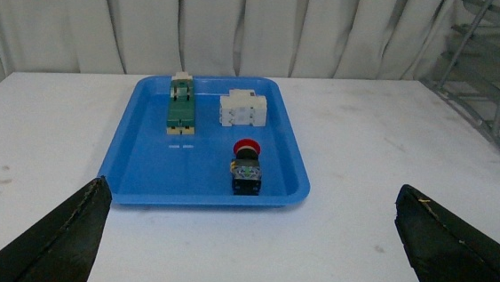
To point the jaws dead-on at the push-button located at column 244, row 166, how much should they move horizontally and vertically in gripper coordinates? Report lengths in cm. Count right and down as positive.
[2.9, 22.4]
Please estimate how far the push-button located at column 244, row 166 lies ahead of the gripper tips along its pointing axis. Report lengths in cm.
27.7
